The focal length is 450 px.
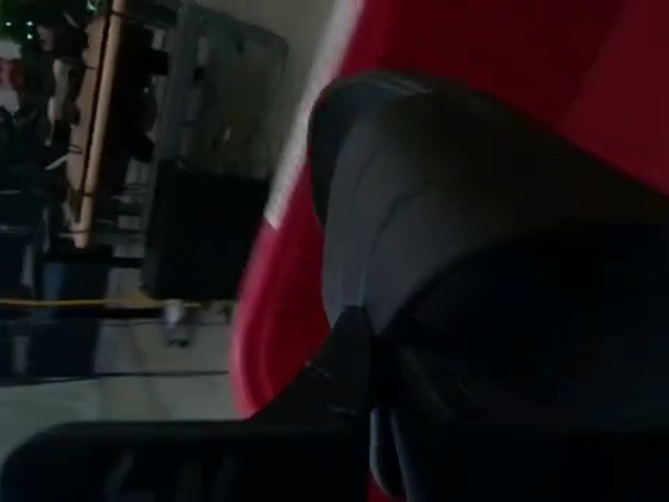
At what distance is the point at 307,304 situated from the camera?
24.6cm

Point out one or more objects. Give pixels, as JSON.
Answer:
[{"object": "black slide", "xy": [517, 251]}]

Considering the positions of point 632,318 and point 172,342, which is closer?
point 632,318

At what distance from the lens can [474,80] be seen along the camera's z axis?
10.58 inches

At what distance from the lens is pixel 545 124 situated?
12.31 inches

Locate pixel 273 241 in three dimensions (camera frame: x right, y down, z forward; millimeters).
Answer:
(-31, -5, 232)

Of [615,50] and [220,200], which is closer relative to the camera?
[615,50]

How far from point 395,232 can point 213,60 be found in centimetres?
313.8

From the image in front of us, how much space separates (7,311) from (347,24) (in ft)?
11.09

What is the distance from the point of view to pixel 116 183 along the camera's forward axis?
2.21 meters

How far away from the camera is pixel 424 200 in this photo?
113 mm

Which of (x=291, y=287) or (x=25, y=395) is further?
(x=25, y=395)

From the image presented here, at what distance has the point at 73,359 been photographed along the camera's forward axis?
119.06 inches

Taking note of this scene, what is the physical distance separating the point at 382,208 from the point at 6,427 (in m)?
3.72

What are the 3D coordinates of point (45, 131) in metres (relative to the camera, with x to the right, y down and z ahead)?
(-1.606, -0.662, 2.501)

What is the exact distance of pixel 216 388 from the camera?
2432 mm

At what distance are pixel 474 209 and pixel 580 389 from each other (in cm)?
4.9

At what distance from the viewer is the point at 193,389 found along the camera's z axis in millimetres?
2637
